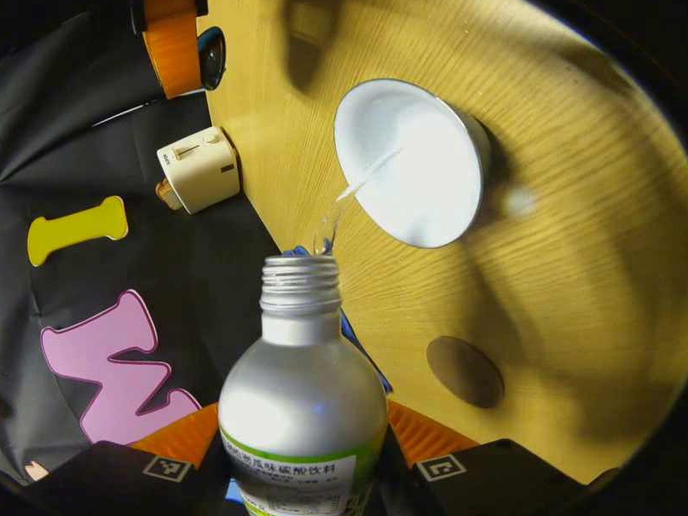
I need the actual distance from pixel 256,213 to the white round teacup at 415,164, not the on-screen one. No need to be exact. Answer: 59 centimeters
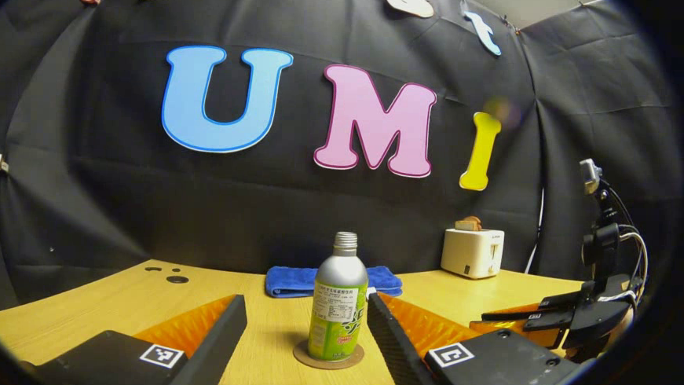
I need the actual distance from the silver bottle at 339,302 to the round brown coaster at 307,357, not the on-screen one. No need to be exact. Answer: 11 centimeters
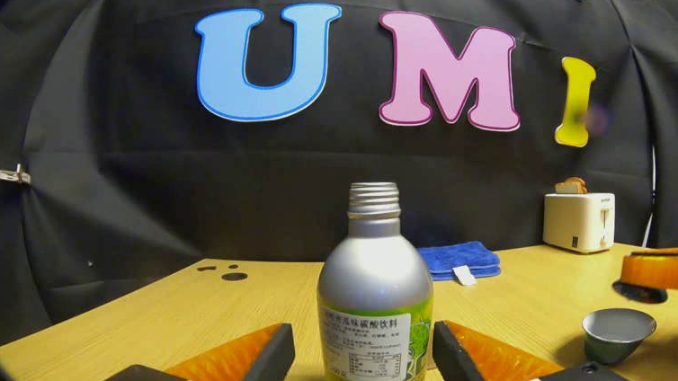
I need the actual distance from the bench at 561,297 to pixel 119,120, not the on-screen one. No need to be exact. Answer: 100 centimeters
